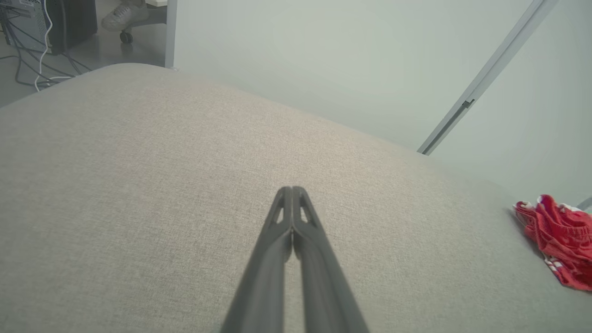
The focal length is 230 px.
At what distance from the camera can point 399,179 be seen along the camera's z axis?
396 millimetres

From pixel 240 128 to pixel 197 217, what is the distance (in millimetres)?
175

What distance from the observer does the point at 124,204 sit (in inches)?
7.91

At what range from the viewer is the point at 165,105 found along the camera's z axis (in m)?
0.335

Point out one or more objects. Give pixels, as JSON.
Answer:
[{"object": "garment", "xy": [557, 237]}]

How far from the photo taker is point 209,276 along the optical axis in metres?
0.186

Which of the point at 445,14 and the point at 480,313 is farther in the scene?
the point at 445,14

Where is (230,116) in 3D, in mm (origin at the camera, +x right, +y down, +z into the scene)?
(-107, -96, 367)

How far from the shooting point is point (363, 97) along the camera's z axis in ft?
2.628

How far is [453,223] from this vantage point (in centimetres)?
35.1

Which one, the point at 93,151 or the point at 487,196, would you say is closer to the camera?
the point at 93,151

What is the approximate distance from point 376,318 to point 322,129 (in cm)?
33.9

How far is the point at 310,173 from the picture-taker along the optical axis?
1.053ft

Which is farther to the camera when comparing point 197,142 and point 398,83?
point 398,83

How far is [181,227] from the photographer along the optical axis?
20.5cm

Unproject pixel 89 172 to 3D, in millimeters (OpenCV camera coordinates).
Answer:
(-200, -4, 212)

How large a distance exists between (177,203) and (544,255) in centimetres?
60.6

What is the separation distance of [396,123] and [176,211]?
84.6 centimetres
